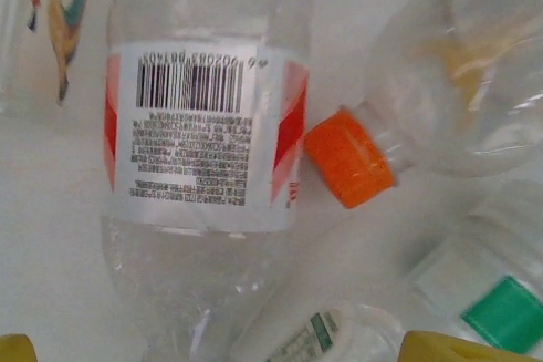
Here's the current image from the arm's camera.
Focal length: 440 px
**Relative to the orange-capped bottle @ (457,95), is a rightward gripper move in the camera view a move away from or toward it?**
toward

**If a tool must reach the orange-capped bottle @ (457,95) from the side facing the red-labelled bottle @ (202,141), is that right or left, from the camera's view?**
left

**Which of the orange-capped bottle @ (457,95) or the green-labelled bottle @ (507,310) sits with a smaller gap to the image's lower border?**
the green-labelled bottle

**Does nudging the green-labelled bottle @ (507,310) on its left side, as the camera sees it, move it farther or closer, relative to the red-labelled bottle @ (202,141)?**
farther

